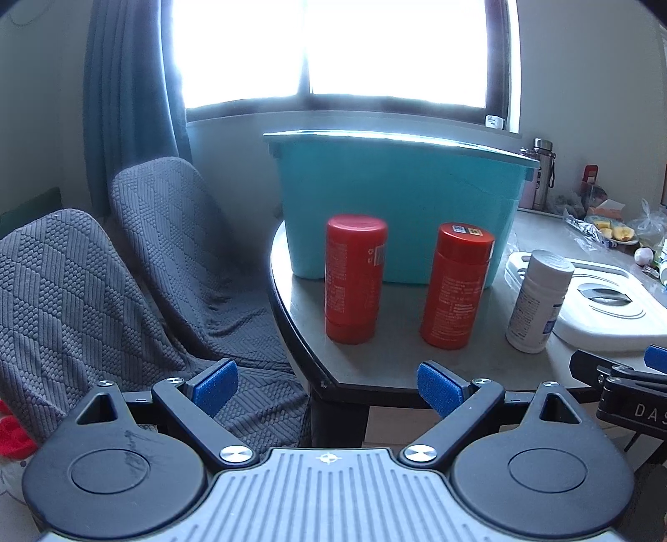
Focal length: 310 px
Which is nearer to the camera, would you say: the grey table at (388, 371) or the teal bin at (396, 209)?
grey table
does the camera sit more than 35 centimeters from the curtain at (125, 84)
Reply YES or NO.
YES.
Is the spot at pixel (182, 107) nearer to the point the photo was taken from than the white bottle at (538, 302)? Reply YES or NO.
NO.
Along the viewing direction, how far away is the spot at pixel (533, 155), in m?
0.756
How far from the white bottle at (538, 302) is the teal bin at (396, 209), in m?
0.175
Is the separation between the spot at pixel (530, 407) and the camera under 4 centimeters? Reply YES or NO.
NO.
